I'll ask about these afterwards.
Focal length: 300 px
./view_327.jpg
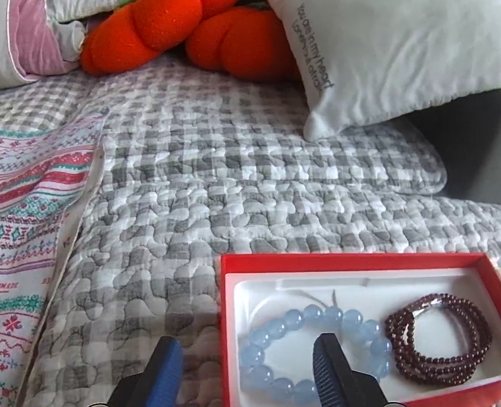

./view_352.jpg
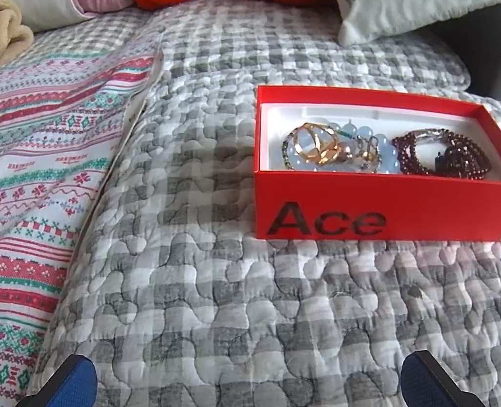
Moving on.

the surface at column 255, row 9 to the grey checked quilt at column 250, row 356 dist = 24.3 inches
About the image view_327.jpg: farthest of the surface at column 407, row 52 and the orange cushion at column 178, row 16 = The orange cushion at column 178, row 16
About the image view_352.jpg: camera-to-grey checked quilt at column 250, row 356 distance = 6.8 inches
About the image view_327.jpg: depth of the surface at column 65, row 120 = 21.9 inches
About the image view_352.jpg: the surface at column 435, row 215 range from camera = 8.0 inches
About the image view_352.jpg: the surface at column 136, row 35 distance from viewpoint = 23.1 inches
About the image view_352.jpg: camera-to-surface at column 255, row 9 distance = 23.7 inches
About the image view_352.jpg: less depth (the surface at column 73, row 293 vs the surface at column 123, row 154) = The surface at column 73, row 293
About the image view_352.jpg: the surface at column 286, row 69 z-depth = 15.5 inches
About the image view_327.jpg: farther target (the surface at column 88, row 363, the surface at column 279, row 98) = The surface at column 279, row 98
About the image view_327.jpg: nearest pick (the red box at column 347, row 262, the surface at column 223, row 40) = The red box at column 347, row 262
